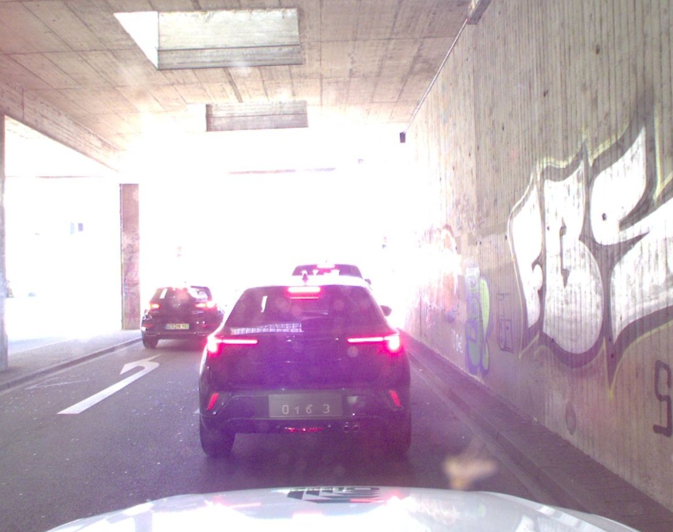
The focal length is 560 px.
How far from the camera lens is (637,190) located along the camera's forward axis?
3.71 metres

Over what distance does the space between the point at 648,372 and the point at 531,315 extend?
1987 mm

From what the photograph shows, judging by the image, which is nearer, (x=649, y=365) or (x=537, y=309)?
(x=649, y=365)

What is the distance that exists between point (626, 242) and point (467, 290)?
4306 mm

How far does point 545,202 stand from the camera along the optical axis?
17.1ft

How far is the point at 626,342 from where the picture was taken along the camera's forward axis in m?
3.85

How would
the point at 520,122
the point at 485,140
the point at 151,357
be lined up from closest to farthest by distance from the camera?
the point at 520,122
the point at 485,140
the point at 151,357

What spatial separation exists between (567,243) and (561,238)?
0.28 feet

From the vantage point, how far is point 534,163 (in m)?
5.44

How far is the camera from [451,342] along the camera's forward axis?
914 centimetres

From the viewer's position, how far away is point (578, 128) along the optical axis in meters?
4.52

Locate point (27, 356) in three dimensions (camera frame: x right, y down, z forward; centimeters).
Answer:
(-573, 165, 1030)

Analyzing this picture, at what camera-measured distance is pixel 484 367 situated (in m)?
7.21

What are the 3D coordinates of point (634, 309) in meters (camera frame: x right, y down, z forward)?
(1.94, 0.28, 3.71)

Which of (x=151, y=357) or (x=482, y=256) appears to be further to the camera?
(x=151, y=357)

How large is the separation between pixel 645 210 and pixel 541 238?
5.64ft

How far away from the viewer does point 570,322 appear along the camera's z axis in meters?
4.70

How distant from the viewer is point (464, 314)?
822 cm

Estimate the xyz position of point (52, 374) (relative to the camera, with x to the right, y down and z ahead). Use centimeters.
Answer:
(-457, 172, 894)

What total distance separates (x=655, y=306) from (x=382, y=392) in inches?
80.2

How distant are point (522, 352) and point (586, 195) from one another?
204cm

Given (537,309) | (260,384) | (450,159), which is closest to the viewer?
(260,384)

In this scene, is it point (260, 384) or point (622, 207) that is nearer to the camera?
point (622, 207)
